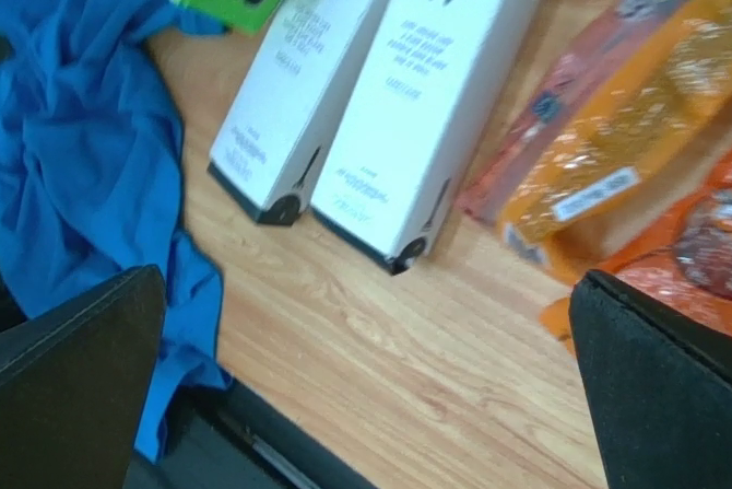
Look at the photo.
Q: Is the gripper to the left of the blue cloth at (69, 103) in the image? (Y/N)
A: N
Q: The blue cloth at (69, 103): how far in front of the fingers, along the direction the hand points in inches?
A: About 11 inches
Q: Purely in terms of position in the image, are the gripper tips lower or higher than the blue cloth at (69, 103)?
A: Lower
